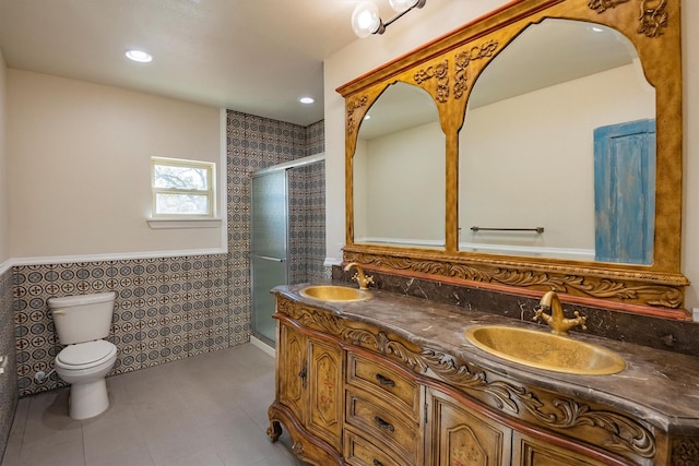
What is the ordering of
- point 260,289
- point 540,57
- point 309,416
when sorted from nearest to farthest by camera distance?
point 540,57 < point 309,416 < point 260,289

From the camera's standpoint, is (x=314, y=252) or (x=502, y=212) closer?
(x=502, y=212)

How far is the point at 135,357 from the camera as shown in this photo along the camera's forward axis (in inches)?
120

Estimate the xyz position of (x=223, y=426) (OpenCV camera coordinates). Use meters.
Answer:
(-0.82, 1.26, 2.21)

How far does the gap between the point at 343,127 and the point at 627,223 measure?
66.5 inches

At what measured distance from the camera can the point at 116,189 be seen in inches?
116

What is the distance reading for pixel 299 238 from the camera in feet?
12.2

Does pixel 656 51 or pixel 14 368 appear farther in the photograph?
pixel 14 368

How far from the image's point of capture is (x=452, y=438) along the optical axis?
1096 mm

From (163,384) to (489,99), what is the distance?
311 centimetres

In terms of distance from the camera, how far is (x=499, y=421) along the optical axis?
96 centimetres

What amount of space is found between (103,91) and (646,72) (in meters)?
3.59

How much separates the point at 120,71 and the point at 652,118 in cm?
322

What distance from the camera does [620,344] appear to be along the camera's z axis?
3.71 ft

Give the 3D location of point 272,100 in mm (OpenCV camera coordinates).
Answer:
(-732, -1255, 3223)

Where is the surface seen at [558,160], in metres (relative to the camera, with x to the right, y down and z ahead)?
(0.86, -0.30, 1.39)

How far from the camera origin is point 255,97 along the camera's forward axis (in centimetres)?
314

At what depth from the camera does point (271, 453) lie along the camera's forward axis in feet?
6.39

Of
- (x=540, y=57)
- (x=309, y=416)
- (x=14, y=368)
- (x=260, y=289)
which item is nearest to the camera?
(x=540, y=57)

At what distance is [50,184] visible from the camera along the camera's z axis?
267 cm

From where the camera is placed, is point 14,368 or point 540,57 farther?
point 14,368

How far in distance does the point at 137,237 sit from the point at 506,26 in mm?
3170

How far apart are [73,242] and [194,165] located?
3.99ft
